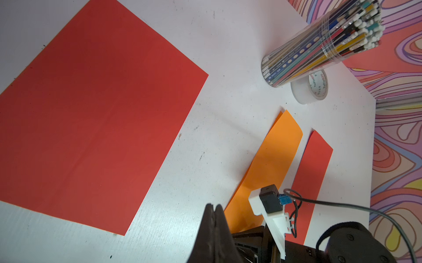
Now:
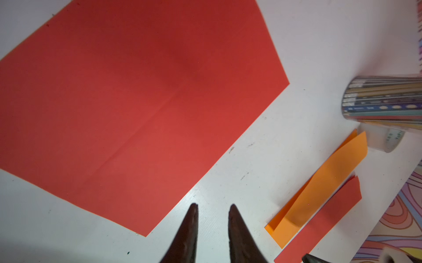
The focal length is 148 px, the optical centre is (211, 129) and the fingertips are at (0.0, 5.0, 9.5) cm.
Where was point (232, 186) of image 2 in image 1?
[193, 168]
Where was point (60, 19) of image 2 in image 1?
[19, 80]
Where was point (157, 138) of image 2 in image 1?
[110, 142]
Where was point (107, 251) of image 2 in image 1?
[89, 259]
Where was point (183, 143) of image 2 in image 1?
[134, 141]
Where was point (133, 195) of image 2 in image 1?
[102, 196]
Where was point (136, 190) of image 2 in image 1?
[103, 191]
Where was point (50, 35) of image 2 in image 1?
[14, 91]
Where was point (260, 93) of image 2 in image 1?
[186, 88]
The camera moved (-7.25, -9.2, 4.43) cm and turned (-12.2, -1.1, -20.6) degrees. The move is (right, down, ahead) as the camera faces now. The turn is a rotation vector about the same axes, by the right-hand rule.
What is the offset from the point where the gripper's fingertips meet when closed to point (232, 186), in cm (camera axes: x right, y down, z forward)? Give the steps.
Match in image 1: (193, 168)
Lens distortion: small
Without the rotation = (193, 168) rotated by (12.2, 1.1, 20.6) degrees = (190, 128)
Disparity in y = 128 - 186 = -58 px
Pixels from centre = 128 - 129 = -1 px
Depth = (focal length × move down - pixels from centre × move ahead) / disparity = (148 × (-9.2) - (-1) × 4.43) / (-58) = (-1361.6 - (-4.43)) / (-58) = -1357.17 / (-58) = 23.4 cm
Right of the camera ≈ 3.3 cm
Down from the camera ≈ 8.6 cm
From the fingertips = (right, down, depth) - fingertips = (3.3, 8.6, 23.4) - (0.0, 5.0, 9.5) = (3.3, 3.6, 13.9) cm
Would the fingertips close on that exact spot? no
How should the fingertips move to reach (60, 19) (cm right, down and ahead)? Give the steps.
Match in image 1: (19, 80)
Lens distortion: small
Without the rotation = (19, 80) rotated by (12.2, 1.1, 20.6) degrees = (36, -32)
Disparity in y = -32 - 19 = -51 px
Pixels from centre = -32 - 129 = -161 px
Depth = (focal length × move down - pixels from centre × move ahead) / disparity = (148 × (-9.2) - (-161) × 4.43) / (-51) = (-1361.6 - (-713.23)) / (-51) = -648.37 / (-51) = 12.7 cm
Right of the camera ≈ -13.1 cm
Down from the camera ≈ -9.0 cm
From the fingertips = (right, down, depth) - fingertips = (-13.1, -9.0, 12.7) - (0.0, 5.0, 9.5) = (-13.1, -14.0, 3.2) cm
Would the fingertips close on that exact spot? no
